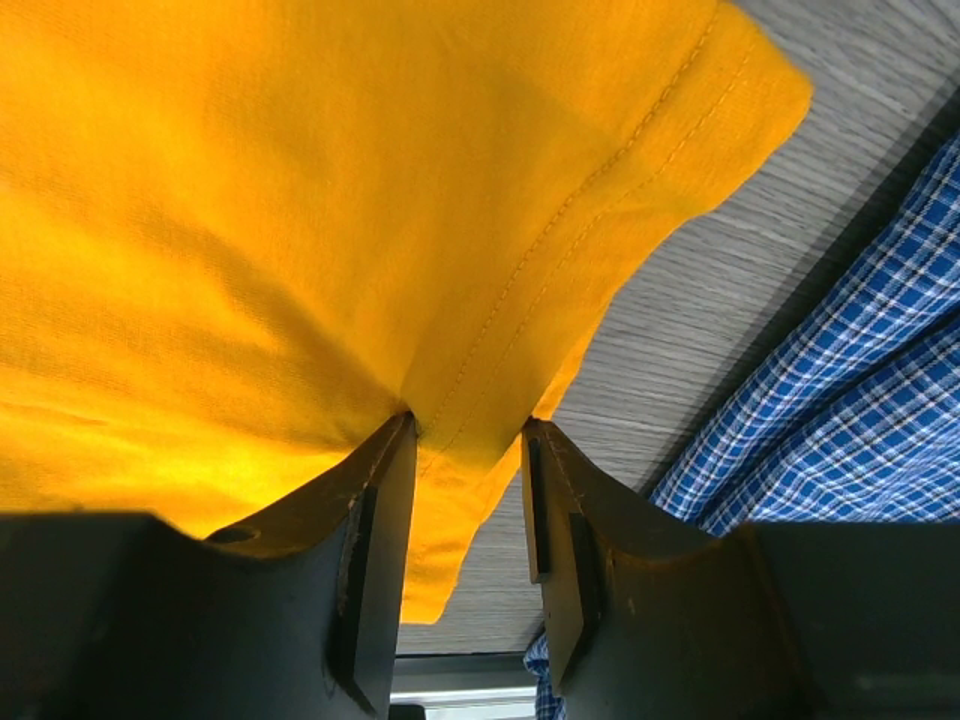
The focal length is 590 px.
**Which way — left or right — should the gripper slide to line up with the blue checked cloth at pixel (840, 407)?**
right

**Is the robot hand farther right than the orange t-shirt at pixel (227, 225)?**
yes

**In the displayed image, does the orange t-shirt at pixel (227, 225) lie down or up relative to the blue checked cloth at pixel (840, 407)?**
up

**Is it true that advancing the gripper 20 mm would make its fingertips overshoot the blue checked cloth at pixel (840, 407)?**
yes

